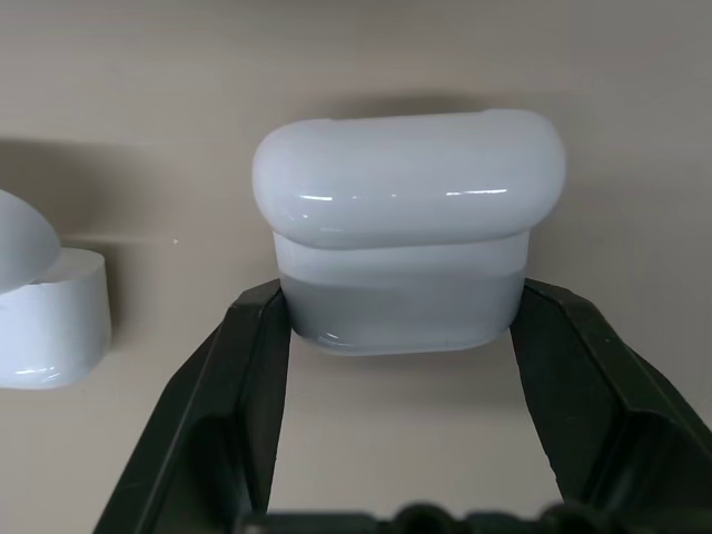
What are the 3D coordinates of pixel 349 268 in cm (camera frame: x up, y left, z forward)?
(0.0, 0.1, 8.0)

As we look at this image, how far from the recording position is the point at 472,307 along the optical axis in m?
0.084

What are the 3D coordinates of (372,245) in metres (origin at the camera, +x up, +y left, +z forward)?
(0.004, -0.003, 0.075)

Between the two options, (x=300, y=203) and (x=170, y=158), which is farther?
(x=170, y=158)

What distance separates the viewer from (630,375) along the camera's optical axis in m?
0.064

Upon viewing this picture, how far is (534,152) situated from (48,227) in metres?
0.089

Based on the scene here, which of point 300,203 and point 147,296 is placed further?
point 147,296

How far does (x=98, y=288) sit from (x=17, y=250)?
0.84 inches

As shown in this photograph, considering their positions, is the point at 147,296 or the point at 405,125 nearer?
the point at 405,125

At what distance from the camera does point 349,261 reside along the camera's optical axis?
79 millimetres

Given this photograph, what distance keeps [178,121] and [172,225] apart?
23 millimetres

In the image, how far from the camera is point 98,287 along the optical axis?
0.319 feet

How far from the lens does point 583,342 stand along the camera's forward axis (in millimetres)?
69

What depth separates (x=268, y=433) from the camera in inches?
2.85

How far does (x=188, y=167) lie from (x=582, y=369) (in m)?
0.085

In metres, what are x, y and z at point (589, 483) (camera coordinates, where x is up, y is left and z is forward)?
(-0.033, -0.036, 0.066)

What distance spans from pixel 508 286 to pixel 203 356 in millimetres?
56

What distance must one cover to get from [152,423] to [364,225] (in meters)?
0.042

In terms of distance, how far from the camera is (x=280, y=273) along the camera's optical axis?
3.40 inches

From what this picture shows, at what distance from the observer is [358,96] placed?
0.086 meters

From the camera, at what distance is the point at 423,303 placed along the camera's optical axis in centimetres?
8.3
